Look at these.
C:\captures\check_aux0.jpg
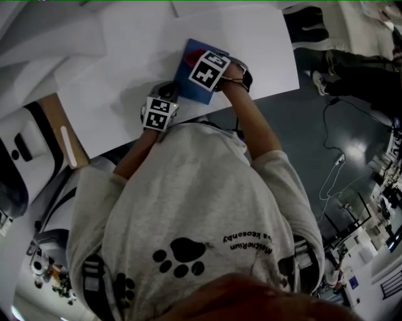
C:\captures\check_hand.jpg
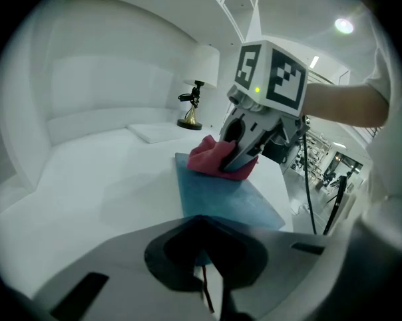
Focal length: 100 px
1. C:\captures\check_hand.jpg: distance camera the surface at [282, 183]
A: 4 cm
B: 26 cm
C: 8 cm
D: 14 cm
B
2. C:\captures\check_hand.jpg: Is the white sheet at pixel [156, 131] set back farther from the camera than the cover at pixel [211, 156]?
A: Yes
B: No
A
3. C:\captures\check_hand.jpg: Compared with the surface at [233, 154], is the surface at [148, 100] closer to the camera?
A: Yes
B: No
B
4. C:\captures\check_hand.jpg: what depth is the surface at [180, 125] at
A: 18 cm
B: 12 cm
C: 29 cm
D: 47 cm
D
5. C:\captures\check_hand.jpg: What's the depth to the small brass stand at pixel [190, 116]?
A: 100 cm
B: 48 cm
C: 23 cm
B
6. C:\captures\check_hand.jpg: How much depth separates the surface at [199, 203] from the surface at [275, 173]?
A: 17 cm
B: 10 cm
A
